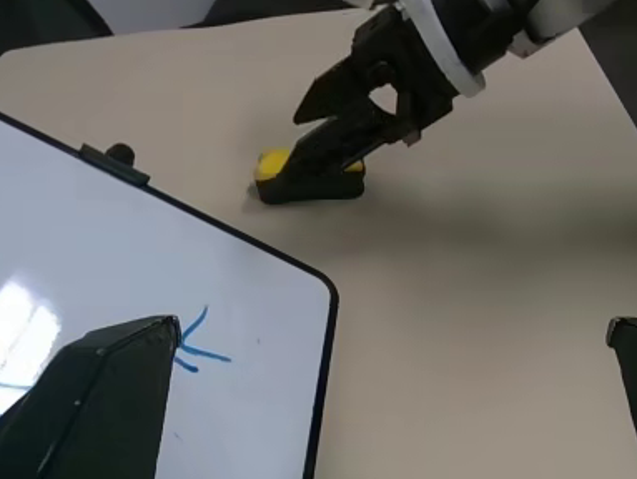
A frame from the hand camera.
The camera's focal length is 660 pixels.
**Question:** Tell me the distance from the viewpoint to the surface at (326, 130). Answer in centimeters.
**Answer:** Approx. 38.0 cm

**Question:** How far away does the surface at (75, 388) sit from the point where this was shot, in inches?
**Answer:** Approx. 2.7 in

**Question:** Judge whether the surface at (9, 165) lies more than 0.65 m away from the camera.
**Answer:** No

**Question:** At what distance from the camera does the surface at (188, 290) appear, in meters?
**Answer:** Approx. 0.271 m

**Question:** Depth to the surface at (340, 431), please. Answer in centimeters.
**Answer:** Approx. 27.7 cm

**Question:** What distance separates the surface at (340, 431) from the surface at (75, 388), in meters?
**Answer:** Approx. 0.221 m

